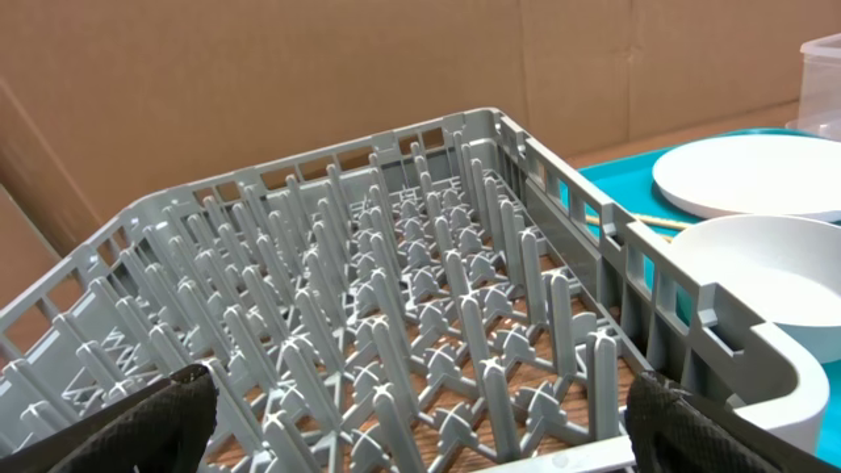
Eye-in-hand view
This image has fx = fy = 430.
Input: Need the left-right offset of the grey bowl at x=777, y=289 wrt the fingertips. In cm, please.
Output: right 25.7 centimetres
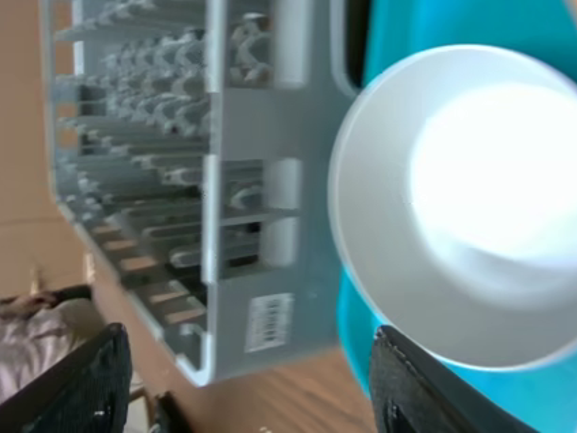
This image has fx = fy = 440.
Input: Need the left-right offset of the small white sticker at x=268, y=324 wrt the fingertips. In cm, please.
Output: right 1.1 centimetres
